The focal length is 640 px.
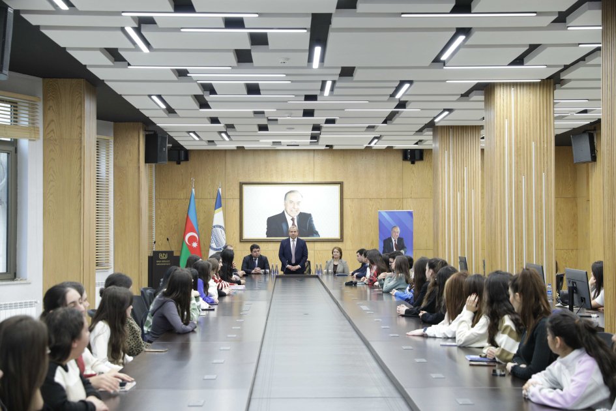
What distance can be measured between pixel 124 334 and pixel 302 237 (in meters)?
12.5

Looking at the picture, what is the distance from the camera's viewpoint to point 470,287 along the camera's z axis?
5383 mm

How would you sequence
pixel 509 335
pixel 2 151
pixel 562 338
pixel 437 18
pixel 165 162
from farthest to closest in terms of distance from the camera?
pixel 165 162, pixel 2 151, pixel 437 18, pixel 509 335, pixel 562 338

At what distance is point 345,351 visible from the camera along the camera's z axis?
621cm

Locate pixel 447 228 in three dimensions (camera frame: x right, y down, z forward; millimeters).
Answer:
(2809, 453, 12953)

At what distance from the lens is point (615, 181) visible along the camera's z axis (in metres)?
5.70

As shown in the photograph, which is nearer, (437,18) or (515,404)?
(515,404)

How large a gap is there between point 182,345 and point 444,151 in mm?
8917

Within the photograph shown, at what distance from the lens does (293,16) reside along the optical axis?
20.6ft

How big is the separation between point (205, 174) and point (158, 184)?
1.26 meters

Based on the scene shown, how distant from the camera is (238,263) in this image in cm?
1697

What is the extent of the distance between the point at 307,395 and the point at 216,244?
12.0m

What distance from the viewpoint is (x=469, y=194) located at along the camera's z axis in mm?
12617

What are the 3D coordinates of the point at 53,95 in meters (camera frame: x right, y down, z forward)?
(-3.71, -1.60, 9.37)

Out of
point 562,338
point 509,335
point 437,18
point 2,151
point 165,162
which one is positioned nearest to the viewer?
point 562,338

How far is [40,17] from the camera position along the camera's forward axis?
20.4 ft

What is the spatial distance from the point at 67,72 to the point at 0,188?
1898mm

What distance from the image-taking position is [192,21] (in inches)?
251

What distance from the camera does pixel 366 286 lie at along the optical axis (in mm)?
11070

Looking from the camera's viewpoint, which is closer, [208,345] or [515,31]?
[208,345]

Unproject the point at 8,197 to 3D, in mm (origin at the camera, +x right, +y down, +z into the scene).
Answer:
(-4250, -106, 9117)

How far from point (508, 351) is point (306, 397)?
144cm

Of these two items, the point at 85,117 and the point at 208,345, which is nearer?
the point at 208,345
